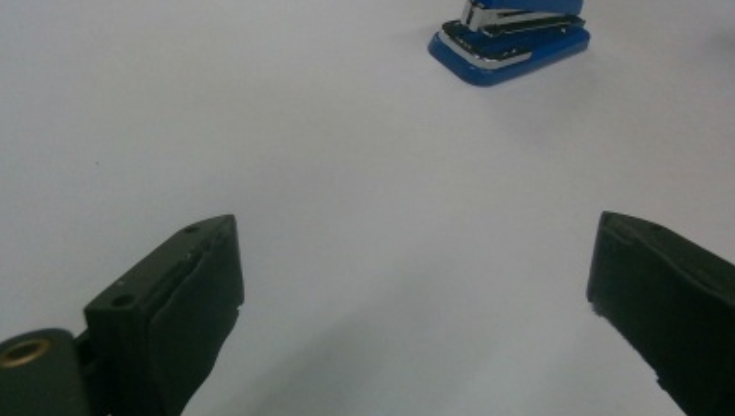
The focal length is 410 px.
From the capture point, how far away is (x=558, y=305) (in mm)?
165

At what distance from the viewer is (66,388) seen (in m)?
0.053

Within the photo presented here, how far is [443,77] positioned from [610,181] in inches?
4.67

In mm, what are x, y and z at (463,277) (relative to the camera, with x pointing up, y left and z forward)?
(-29, -40, 168)

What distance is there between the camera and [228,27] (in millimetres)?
268

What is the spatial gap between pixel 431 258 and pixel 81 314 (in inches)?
5.11

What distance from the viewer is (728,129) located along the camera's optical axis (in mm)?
269

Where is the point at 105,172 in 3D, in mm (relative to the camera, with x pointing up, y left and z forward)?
(16, 115, 179)

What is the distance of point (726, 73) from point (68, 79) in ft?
1.529

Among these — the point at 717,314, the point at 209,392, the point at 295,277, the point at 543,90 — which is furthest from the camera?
the point at 543,90

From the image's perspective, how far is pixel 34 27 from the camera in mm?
241

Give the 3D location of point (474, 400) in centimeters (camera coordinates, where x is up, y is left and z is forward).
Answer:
(-6.6, -3.7, 13.7)

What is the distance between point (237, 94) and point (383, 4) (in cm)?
16.0

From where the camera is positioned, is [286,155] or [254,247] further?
[286,155]

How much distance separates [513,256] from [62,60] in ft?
0.849

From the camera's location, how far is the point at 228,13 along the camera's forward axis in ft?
0.915

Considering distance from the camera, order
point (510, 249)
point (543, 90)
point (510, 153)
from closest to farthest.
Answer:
point (510, 249) < point (510, 153) < point (543, 90)

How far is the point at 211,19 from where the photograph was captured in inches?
10.70

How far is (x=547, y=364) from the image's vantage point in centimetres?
14.8

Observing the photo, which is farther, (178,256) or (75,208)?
(75,208)

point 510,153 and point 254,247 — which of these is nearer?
point 254,247

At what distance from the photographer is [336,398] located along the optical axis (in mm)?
132

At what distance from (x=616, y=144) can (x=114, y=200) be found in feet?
0.880
